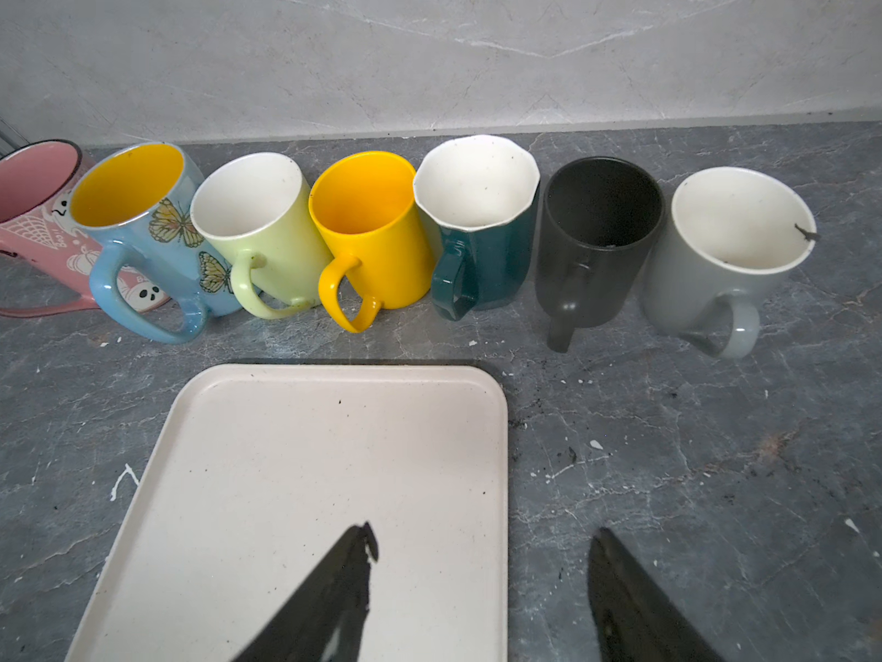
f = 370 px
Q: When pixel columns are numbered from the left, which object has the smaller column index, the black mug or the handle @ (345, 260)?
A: the handle
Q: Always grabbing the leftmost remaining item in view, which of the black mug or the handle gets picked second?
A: the black mug
